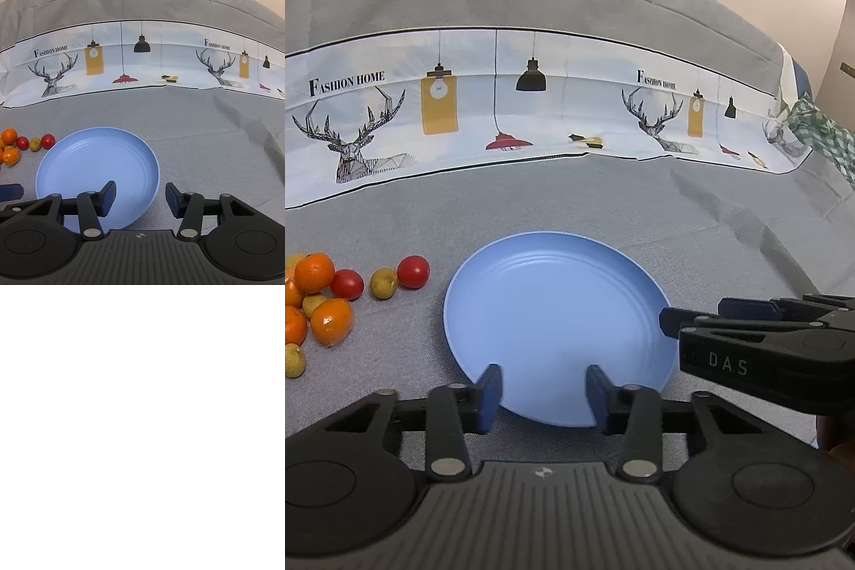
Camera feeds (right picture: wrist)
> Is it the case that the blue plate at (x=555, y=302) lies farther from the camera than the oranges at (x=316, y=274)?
Yes.
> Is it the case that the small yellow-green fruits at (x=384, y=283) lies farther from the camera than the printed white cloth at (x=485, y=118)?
No.
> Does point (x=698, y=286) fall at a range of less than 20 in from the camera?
Yes.
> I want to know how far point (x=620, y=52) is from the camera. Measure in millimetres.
540 mm.
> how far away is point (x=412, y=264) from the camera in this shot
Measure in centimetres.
27.4 cm.
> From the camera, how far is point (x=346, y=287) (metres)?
0.240 m.
